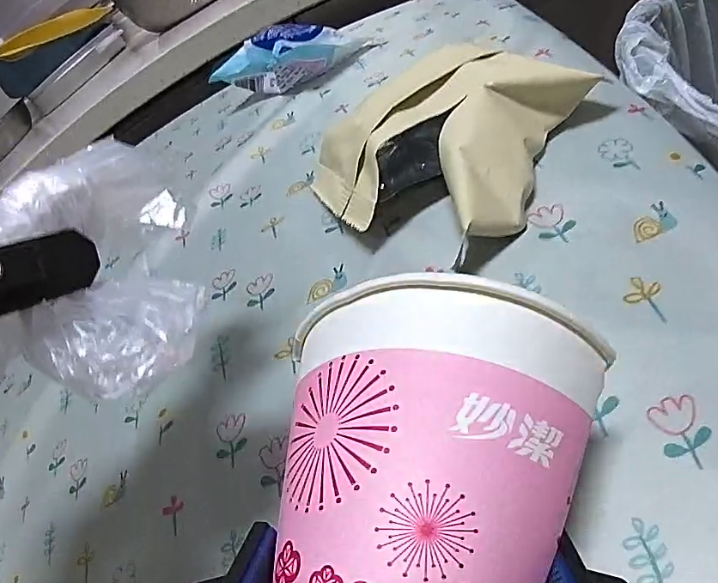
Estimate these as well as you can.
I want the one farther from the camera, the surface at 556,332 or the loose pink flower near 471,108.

There isn't a loose pink flower in this view.

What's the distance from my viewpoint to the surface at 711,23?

The surface at 711,23 sits about 306 millimetres away.

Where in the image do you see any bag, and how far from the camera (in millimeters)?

103,338, 138 millimetres

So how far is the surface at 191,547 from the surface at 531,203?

They're about 193 millimetres apart.

